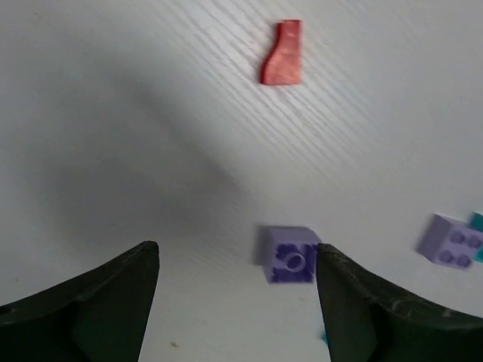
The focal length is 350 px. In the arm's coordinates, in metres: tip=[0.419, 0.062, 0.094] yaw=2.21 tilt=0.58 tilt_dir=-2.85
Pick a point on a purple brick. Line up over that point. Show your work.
Purple brick: pixel (449, 244)
Going straight down, the gripper lands at: (214, 196)
Error right in the picture ≈ 0.161 m
Error up in the picture ≈ -0.039 m
Picture right, in the arm's axes = (cos(yaw), sin(yaw)) = (cos(2.21), sin(2.21)) = (-0.597, 0.803)
Picture up, in the arm's axes = (-sin(yaw), cos(yaw)) = (-0.803, -0.597)
Move = error right × picture right + error up × picture up = 0.161 × (-0.597, 0.803) + (-0.039) × (-0.803, -0.597) = (-0.065, 0.153) m
Goal = tip + move = (0.419, 0.062) + (-0.065, 0.153) = (0.354, 0.215) m
Length of the move = √((-0.065)² + 0.153²) = 0.166 m
Lined up before the move (within 0.02 m)? 0.166 ≥ 0.02, so no
